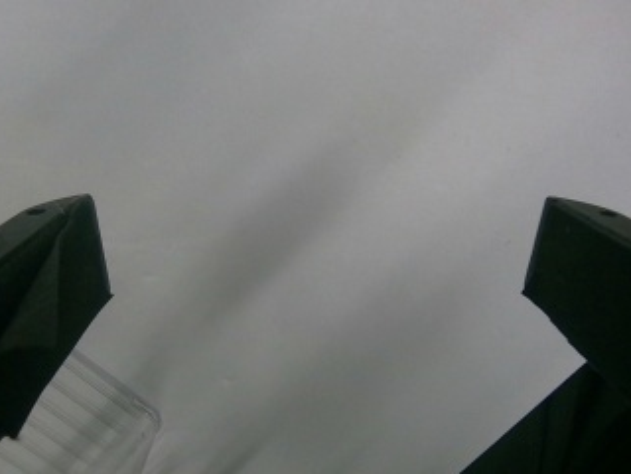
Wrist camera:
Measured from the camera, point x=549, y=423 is 20.6 centimetres away.
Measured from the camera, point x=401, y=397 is 19.5 centimetres away.
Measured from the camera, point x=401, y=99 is 16.9 centimetres away.
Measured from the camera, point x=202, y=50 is 15.7 centimetres away.
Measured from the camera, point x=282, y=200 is 17.1 centimetres away.
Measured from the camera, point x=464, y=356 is 19.5 centimetres away.
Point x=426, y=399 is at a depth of 19.7 centimetres.
